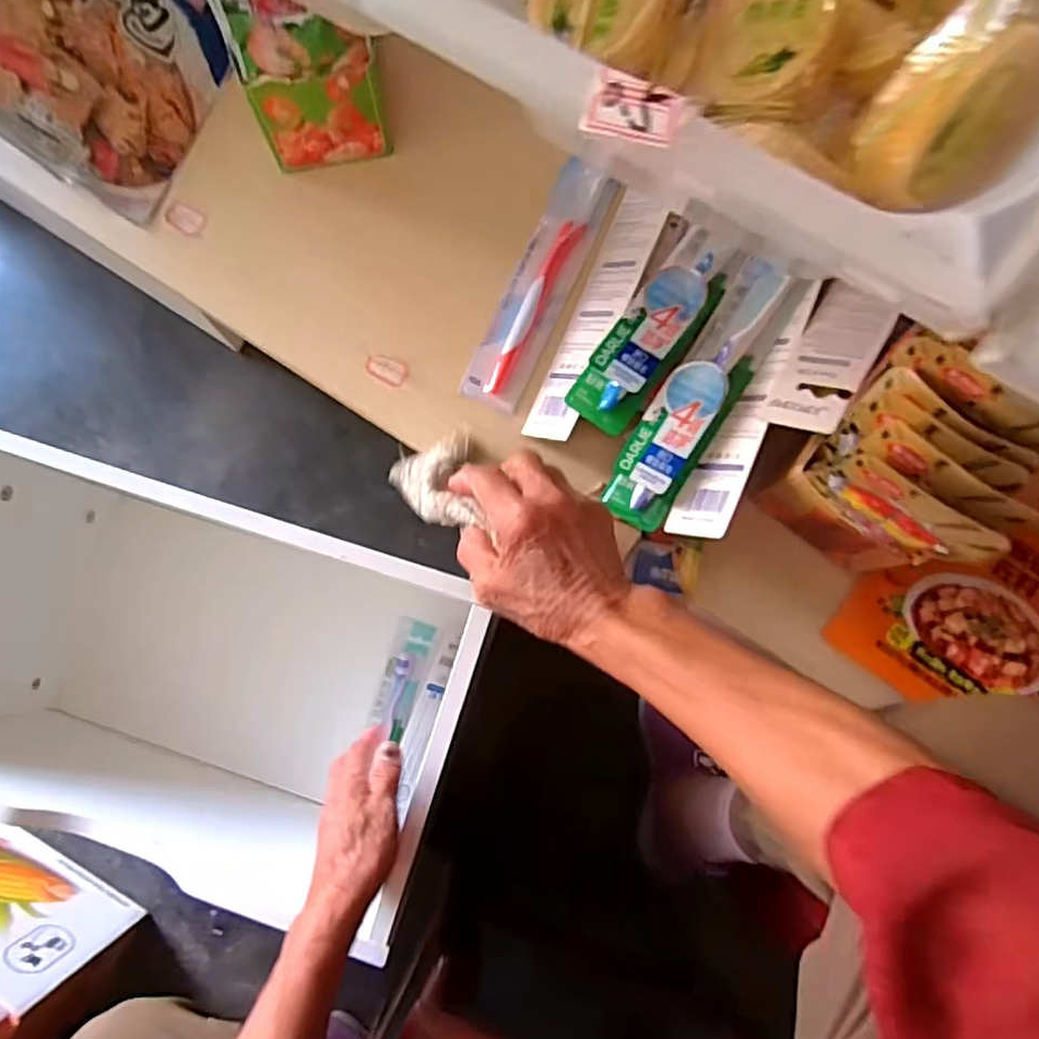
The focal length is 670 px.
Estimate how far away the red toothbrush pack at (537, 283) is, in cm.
44.7
